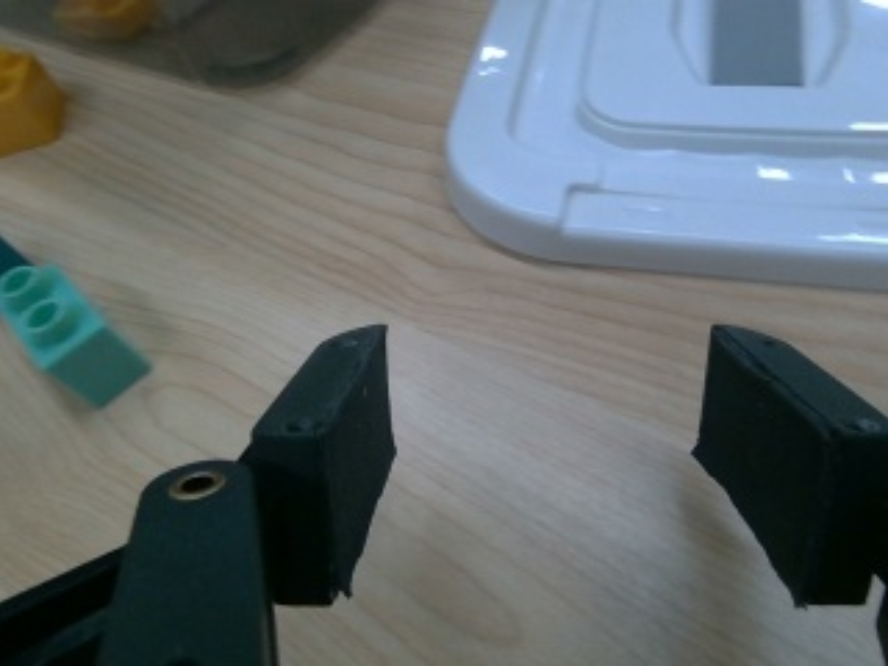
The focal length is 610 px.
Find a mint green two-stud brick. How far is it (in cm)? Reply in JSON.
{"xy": [76, 348], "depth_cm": 13.3}
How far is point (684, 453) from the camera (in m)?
0.120
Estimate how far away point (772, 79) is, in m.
0.166
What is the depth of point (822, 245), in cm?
13.3
